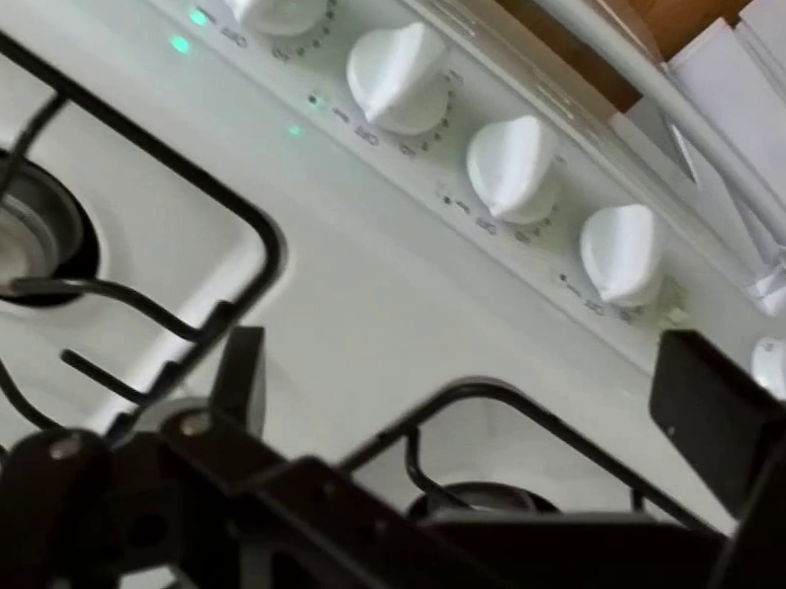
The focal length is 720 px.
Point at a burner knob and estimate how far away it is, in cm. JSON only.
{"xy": [513, 147], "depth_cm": 32.6}
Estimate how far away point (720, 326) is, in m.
0.390
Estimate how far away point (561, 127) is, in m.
0.398
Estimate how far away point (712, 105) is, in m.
0.952
